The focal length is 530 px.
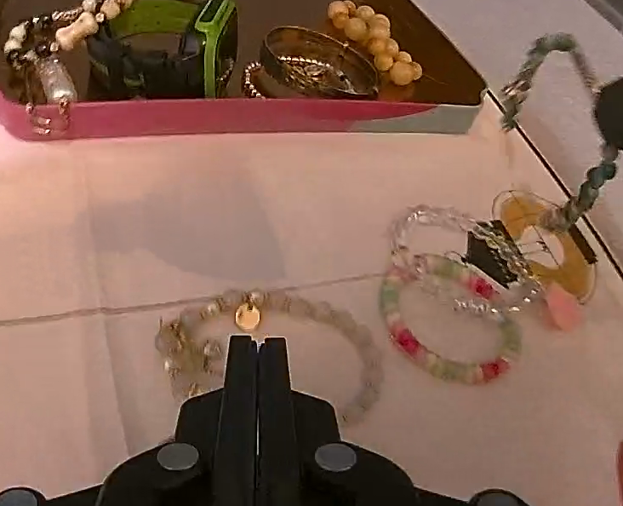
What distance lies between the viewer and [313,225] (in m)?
0.188

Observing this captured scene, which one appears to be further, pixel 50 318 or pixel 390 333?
pixel 390 333

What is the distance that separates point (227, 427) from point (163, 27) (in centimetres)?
18.9

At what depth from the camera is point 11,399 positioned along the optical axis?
4.63 inches

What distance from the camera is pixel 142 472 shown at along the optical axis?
0.244ft

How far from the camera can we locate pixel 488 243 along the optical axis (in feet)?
0.693

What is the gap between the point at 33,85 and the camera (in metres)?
0.177

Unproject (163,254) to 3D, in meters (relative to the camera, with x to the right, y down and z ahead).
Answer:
(-0.046, 0.001, 0.160)

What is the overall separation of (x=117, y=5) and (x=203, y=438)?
178 mm

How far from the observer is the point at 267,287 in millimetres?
165

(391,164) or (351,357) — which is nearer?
(351,357)

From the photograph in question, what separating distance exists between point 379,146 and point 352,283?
7.7cm

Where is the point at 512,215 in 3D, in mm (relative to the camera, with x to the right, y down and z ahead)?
(93, -16, 229)

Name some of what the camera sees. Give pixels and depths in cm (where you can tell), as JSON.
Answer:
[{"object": "cream bead bracelet", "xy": [375, 35]}, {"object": "gold bangle", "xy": [320, 65]}, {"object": "pale beaded bracelet", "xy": [354, 342]}, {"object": "turquoise chain bracelet", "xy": [541, 52]}, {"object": "green watch", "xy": [209, 39], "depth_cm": 17.8}]

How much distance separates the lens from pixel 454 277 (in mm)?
193

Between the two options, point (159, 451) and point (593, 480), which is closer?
point (159, 451)

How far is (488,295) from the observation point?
192mm

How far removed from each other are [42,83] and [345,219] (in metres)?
0.129
